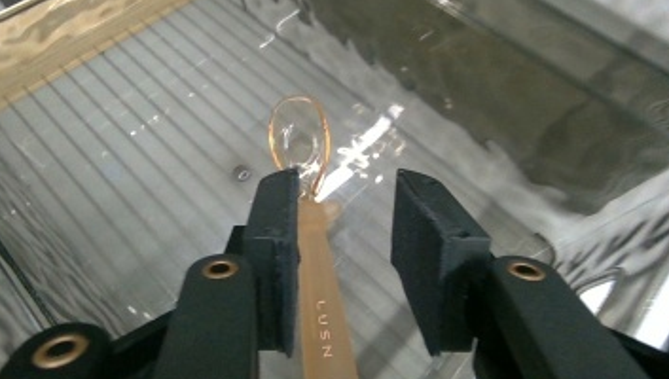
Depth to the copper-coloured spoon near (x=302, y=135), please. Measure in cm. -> 20.2cm, roughly.
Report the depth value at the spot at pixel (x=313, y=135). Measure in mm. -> Close to 203mm.
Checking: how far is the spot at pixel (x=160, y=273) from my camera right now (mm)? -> Its depth is about 167mm.
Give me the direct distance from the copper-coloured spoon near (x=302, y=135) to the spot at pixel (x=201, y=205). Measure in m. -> Roughly 0.059m.
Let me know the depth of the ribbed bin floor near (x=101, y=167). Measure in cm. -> It's about 18.4cm away.
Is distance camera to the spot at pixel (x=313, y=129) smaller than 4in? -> no
